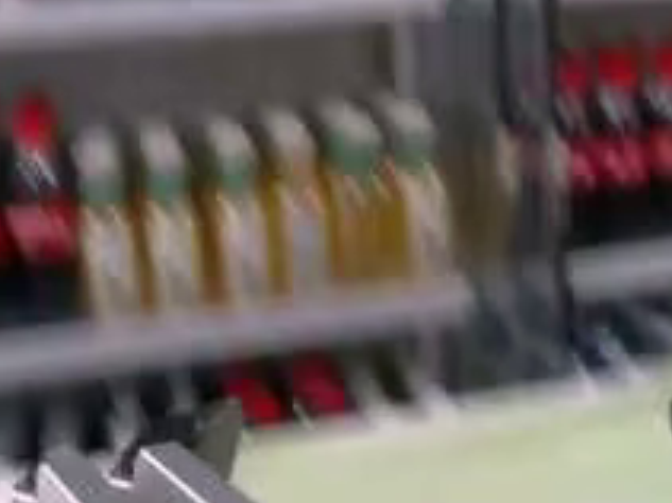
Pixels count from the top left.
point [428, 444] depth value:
20.5 inches.
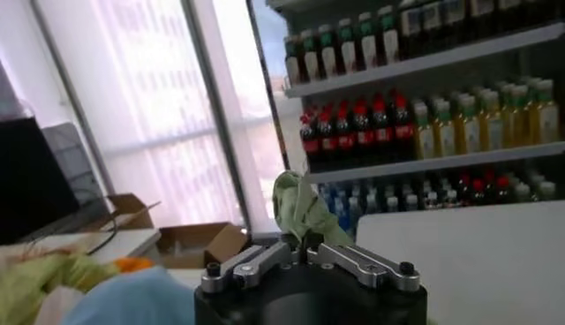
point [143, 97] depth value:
81.9 inches.
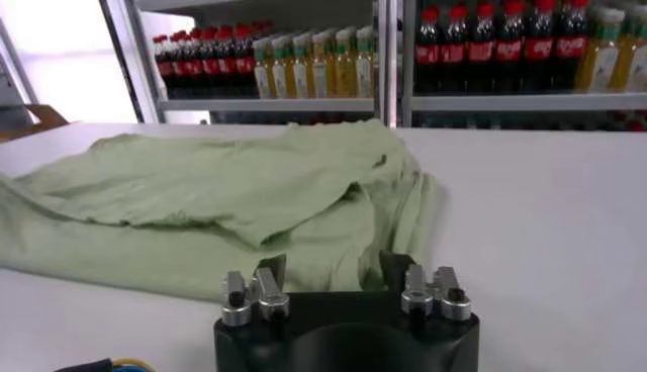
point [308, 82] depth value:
43.7 inches.
